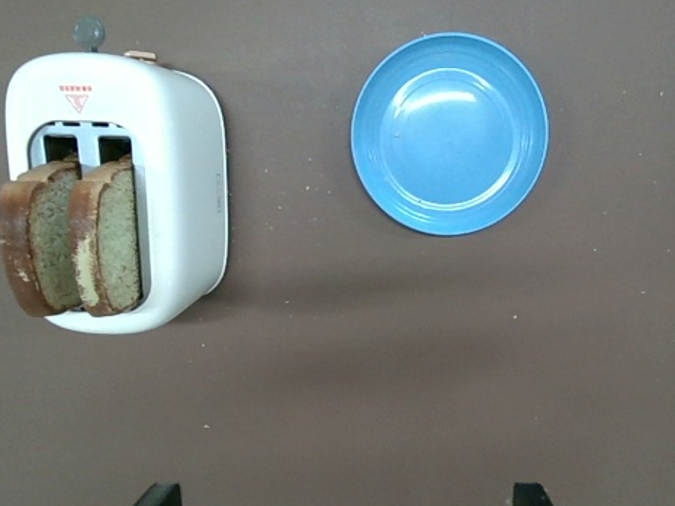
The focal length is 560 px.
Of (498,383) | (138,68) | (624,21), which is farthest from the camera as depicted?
(498,383)

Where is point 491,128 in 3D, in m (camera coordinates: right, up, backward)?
(0.159, 0.128, -0.575)

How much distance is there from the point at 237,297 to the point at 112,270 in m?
0.224

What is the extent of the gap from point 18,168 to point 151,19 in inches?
8.63

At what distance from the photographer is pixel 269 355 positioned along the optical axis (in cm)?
64.4

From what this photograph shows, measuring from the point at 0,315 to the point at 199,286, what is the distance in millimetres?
279

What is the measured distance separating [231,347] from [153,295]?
0.193 m

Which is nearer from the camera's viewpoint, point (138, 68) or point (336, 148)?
point (138, 68)

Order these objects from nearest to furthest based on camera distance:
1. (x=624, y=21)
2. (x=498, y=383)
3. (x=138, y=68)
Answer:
(x=138, y=68), (x=624, y=21), (x=498, y=383)

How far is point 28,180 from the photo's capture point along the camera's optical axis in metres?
0.408

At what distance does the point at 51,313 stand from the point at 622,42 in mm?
576

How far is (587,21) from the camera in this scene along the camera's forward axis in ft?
1.829

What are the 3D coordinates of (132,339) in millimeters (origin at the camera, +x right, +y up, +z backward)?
(-230, -99, -650)

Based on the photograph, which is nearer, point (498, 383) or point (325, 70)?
point (325, 70)

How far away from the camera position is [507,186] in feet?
1.897

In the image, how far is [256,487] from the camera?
67.6 cm

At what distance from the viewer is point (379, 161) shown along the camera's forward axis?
58.6cm

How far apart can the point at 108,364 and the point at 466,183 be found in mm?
451

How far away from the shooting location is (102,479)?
686mm

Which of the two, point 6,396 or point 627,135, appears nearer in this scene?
point 627,135

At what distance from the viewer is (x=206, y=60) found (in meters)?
0.588

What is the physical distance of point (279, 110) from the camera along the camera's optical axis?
59.3 centimetres

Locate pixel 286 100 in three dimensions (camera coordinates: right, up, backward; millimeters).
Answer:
(-51, 156, -591)
